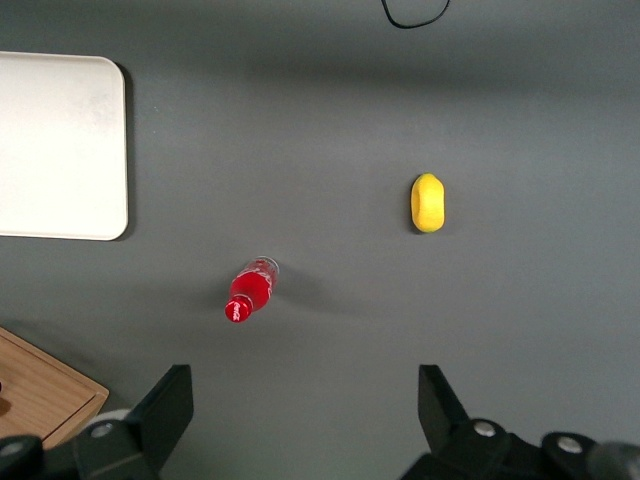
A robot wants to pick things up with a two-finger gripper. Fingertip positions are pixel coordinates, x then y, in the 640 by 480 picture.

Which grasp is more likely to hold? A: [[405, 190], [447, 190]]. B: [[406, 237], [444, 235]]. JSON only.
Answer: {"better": "A", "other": "slips"}

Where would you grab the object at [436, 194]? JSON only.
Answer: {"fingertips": [[405, 203], [445, 201]]}

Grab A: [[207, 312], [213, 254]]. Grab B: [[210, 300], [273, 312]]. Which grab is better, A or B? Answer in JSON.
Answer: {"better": "B", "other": "misses"}

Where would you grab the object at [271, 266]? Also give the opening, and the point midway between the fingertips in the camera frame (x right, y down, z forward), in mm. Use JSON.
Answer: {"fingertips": [[221, 280], [272, 307]], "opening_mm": 67, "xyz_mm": [-91, 63, 450]}

